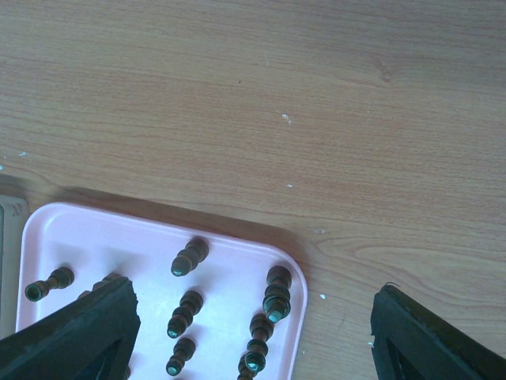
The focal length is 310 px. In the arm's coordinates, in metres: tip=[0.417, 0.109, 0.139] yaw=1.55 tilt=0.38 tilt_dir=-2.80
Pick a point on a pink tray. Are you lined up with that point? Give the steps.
Pink tray: pixel (99, 243)
Spot straight below the gripper: (282, 220)
Error right in the picture ≈ -0.142 m
Error up in the picture ≈ -0.023 m
Picture right, in the arm's axes = (cos(yaw), sin(yaw)) = (cos(1.55), sin(1.55)) = (0.021, 1.000)
Picture up, in the arm's axes = (-sin(yaw), cos(yaw)) = (-1.000, 0.021)
Move = error right × picture right + error up × picture up = -0.142 × (0.021, 1.000) + (-0.023) × (-1.000, 0.021) = (0.020, -0.142) m
New position = tip + move = (0.417, 0.109) + (0.020, -0.142) = (0.437, -0.033) m
Distance to move = √(0.020² + (-0.142)²) = 0.143 m
Lined up (within 0.02 m)? 0.143 ≥ 0.02, so no
